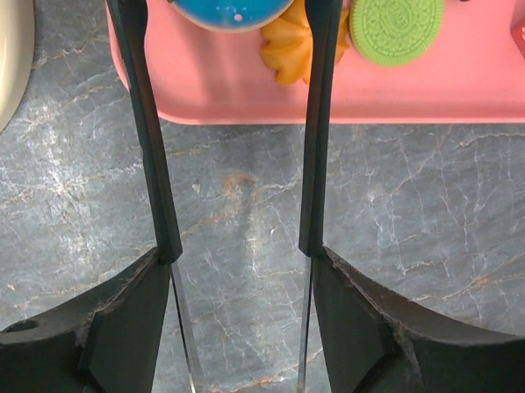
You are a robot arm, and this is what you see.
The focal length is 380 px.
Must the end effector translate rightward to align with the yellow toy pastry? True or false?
True
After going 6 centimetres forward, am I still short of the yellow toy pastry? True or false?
True
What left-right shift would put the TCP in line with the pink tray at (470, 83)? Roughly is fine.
12 centimetres to the right
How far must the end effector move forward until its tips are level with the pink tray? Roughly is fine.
10 centimetres
